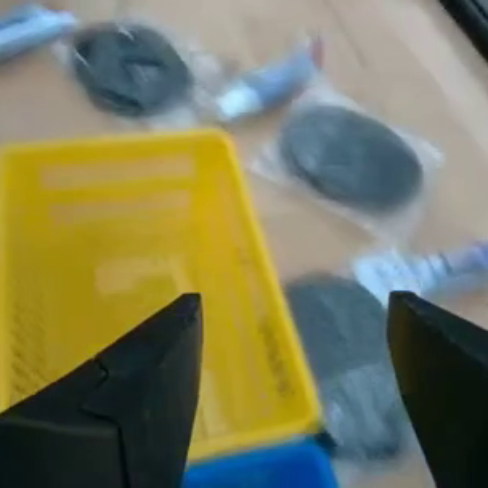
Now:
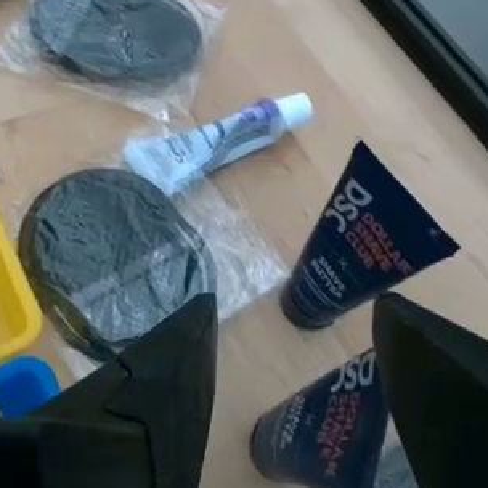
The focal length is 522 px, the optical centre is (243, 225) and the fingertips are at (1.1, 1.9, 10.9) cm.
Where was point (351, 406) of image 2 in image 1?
out of view
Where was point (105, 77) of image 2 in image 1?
[344, 198]
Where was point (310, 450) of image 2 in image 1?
out of view
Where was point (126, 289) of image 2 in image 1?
[354, 391]
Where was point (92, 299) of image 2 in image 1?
[324, 393]
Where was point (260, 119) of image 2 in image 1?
[481, 260]
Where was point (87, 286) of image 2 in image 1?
[323, 380]
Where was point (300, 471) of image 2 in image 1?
out of view
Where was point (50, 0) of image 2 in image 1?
[304, 126]
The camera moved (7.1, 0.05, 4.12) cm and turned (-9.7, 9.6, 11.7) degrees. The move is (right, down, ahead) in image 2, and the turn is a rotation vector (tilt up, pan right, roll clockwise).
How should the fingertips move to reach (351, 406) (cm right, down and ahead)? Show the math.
In image 1: out of view, so can't triangulate
Estimated depth ≈ 14.7 cm
Right of the camera = (x − centre x) × depth ÷ focal length = (351 − 243) × 14.7 ÷ 522 = 3.0 cm
Down from the camera = (y − centre y) × depth ÷ focal length = (406 − 225) × 14.7 ÷ 522 = 5.1 cm
From the fingertips = (right, down, depth) − fingertips = (3.0, 5.1, 14.7) − (1.1, 1.9, 10.9) = (1.9, 3.2, 3.8) cm
Between the fingers? no
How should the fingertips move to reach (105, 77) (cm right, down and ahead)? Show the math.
In image 1: (344, 198)
Lens distortion: small
Without the rotation = (344, 198) rotated by (9.7, -9.6, -11.7) degrees = (240, 98)
Disparity in x = 240 − 105 = 135 px
Pixels from centre = 240 − 243 = -3 px
Depth = (focal length × move right − pixels from centre × move ahead) ÷ disparity = (522 × 7.1 − (-3) × 4.12) ÷ 135 = (3706.2 − (-12.36)) ÷ 135 = 3718.56 ÷ 135 = 27.5 cm
Right of the camera = (x − centre x) × depth ÷ focal length = (105 − 243) × 27.5 ÷ 522 = -7.3 cm
Down from the camera = (y − centre y) × depth ÷ focal length = (77 − 225) × 27.5 ÷ 522 = -7.8 cm
From the fingertips = (right, down, depth) − fingertips = (-7.3, -7.8, 27.5) − (1.1, 1.9, 10.9) = (-8.4, -9.7, 16.6) cm
Between the fingers? no
